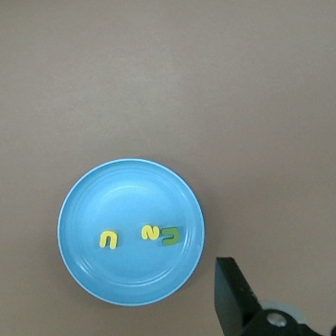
Operator: The blue plate at (128, 191), left or right of the fingertips, and how much? (in centimeters) Positive means right.
Robot: 0.8
